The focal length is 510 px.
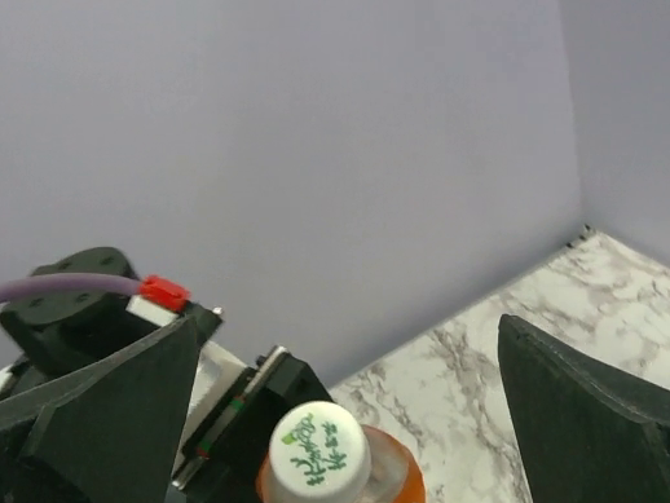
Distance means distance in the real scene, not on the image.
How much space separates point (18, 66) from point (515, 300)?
754mm

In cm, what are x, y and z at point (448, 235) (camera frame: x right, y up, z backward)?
(18.8, 2.6, -83.4)

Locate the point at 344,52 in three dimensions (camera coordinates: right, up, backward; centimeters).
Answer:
(1.3, 25.0, -64.0)

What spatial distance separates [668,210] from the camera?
2.395 feet

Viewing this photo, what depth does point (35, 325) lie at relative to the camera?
24.6cm

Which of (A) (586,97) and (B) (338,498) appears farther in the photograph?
(A) (586,97)

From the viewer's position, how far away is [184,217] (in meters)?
0.666

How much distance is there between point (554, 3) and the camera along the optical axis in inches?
27.96

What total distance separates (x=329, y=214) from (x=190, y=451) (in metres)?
0.531

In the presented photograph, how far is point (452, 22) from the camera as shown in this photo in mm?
672

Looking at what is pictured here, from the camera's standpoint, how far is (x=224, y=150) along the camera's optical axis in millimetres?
644

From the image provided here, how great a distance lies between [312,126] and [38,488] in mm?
622

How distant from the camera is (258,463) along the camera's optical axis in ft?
0.760

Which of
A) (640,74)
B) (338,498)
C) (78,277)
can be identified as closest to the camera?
(338,498)

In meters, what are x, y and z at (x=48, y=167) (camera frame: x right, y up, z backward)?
(-0.320, 0.094, -0.586)

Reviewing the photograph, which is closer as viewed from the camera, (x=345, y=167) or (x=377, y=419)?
(x=345, y=167)

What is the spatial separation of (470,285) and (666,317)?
12.31 inches

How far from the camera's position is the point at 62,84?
0.555 meters

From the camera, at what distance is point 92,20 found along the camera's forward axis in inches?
21.20

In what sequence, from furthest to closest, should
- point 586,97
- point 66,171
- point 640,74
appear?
point 586,97 > point 640,74 > point 66,171

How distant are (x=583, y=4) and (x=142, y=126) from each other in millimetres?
605

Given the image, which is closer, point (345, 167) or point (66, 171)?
point (66, 171)

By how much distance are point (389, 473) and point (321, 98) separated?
1.804 ft
